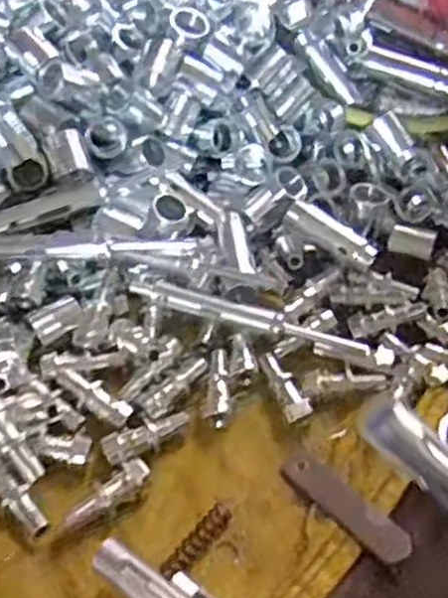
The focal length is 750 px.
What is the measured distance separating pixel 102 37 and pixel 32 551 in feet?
1.213

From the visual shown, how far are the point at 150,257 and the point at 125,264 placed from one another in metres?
0.021

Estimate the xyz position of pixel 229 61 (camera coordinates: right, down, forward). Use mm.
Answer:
(5, -183, 569)

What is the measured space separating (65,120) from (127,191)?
6.6 cm

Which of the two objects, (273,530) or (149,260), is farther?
(149,260)

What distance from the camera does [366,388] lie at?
1.544 ft

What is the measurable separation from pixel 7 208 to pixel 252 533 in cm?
27.3

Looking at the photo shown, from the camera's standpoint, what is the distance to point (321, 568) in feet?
1.314

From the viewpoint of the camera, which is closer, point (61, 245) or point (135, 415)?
point (135, 415)

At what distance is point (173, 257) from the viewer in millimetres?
498

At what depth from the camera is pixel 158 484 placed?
441mm

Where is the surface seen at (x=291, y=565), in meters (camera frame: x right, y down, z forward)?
(0.036, 0.142, 0.405)

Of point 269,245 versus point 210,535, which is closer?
point 210,535

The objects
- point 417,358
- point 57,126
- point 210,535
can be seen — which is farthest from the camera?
point 57,126

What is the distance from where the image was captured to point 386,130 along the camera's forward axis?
0.563 m

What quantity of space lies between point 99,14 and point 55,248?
0.656 ft

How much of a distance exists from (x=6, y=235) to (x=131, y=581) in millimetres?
246

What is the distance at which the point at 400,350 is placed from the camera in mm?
490

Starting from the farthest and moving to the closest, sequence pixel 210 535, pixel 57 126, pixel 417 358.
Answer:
pixel 57 126
pixel 417 358
pixel 210 535

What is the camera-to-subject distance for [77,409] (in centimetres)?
45.6

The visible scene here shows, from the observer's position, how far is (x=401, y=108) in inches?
23.37

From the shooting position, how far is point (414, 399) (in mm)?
468

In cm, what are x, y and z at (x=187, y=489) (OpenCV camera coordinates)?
(-2.1, 11.0, 44.1)
